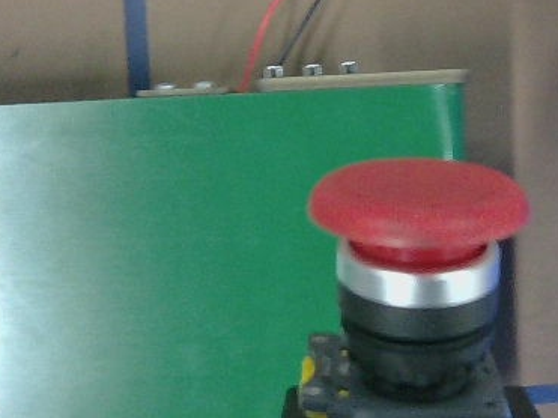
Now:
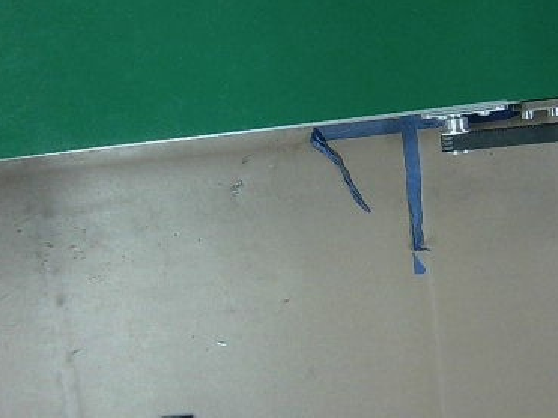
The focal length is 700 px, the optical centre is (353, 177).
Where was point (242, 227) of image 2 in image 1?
out of view
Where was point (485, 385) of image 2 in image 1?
out of view
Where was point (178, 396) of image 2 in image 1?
out of view
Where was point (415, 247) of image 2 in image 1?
out of view
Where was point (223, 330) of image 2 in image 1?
out of view
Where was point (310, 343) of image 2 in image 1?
out of view
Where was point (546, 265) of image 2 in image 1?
out of view
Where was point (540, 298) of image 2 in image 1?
out of view
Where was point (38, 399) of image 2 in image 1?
out of view
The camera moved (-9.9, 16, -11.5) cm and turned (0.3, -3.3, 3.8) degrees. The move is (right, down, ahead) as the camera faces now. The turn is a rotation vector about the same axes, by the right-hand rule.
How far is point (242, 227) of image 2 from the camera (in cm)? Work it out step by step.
Match in image 1: out of view, so can't triangulate
Depth by eye ≈ 46.2 cm
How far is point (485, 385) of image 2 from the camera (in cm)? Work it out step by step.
Match in image 1: out of view, so can't triangulate
Depth by eye ≈ 47.7 cm
